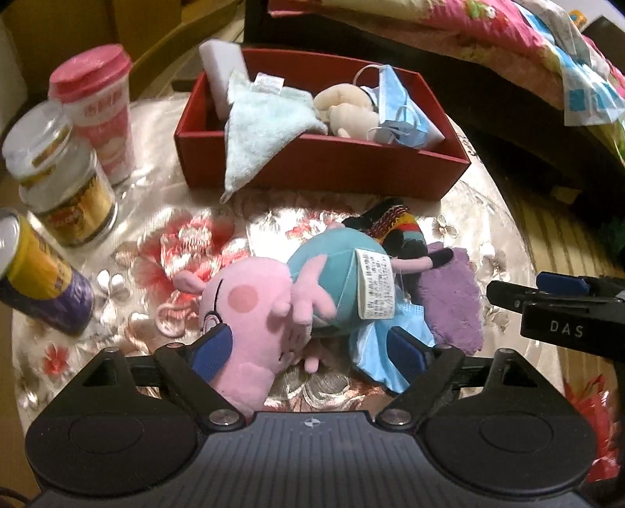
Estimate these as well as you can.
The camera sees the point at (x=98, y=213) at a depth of 8.0 inches.
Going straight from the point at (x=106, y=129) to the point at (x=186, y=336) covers 7.7 inches.
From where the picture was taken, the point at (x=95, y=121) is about 6.8 inches away.
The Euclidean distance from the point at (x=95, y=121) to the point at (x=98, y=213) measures 3.2 inches.
